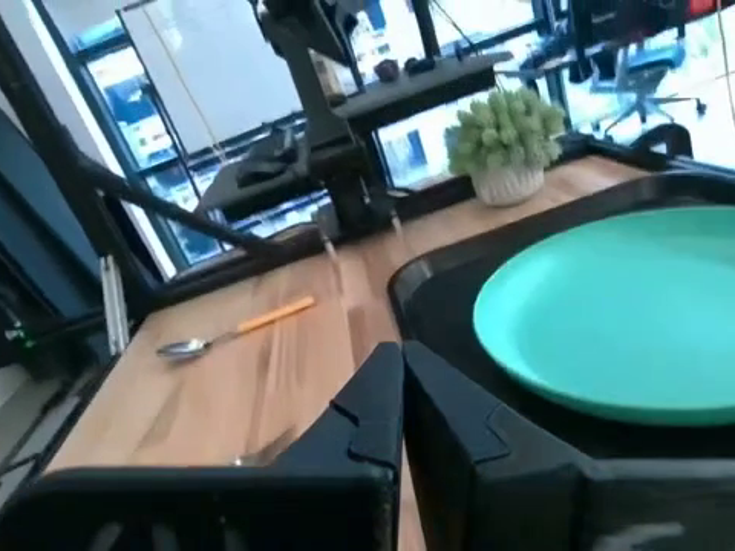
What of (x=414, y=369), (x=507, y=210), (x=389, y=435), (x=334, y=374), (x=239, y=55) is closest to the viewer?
(x=389, y=435)

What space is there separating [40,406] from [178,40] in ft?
7.954

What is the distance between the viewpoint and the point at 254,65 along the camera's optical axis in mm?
3278

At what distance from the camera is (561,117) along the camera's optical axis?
64.4 centimetres

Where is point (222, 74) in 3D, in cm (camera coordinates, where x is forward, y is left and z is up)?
(328.9, 96.7, 134.4)

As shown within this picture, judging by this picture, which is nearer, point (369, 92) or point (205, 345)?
point (205, 345)

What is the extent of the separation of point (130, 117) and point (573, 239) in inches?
143.26

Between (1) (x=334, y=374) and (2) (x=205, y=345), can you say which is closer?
(1) (x=334, y=374)

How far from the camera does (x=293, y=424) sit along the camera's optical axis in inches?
16.17

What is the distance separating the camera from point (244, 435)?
420 mm

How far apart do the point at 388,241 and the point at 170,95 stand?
316.8 cm

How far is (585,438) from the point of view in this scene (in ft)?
0.991

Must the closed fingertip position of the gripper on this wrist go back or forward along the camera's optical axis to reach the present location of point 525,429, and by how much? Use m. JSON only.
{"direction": "back", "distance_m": 0.042}

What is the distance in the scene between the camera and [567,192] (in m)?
0.658

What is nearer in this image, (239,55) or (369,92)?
(369,92)

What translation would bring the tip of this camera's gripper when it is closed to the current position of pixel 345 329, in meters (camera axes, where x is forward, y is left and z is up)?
(0.418, 0.032, -0.039)

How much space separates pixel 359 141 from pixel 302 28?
228mm

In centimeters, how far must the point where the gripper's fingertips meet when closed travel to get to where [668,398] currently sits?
26.0

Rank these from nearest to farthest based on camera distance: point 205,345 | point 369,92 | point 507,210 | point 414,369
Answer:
1. point 414,369
2. point 205,345
3. point 507,210
4. point 369,92

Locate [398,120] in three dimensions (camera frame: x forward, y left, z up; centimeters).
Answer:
(118.4, -7.4, 36.9)

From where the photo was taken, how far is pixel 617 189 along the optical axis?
56.1 cm

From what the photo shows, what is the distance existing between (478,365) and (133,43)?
11.728ft

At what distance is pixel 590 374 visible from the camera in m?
0.337

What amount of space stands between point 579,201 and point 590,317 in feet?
0.721

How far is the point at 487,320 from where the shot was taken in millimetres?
398

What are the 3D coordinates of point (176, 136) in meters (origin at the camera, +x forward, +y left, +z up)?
(3.437, 1.334, 0.968)

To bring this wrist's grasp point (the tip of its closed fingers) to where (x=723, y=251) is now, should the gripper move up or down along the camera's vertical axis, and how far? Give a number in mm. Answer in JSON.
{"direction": "up", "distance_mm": 38}
